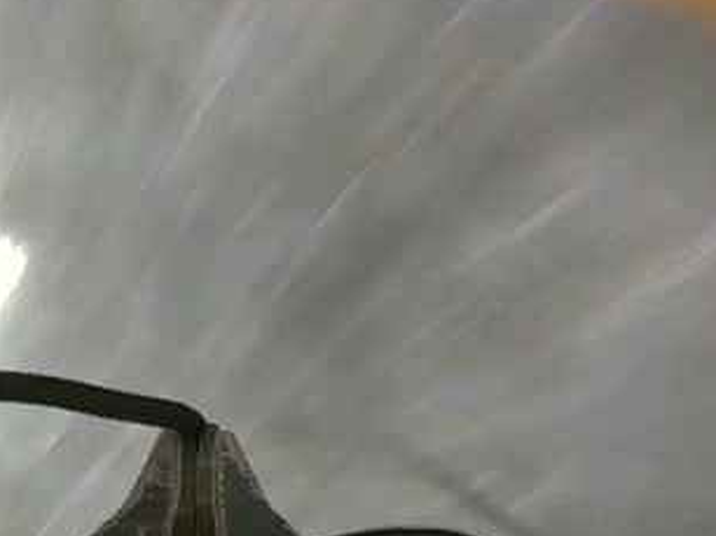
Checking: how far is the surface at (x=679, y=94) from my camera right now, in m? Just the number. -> 0.186
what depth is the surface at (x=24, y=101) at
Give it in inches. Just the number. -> 6.2
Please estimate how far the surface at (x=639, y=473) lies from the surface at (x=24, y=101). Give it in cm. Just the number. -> 15.4
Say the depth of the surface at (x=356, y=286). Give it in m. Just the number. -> 0.183
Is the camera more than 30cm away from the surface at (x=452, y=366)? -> No.
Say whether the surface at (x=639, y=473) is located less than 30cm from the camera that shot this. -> Yes.
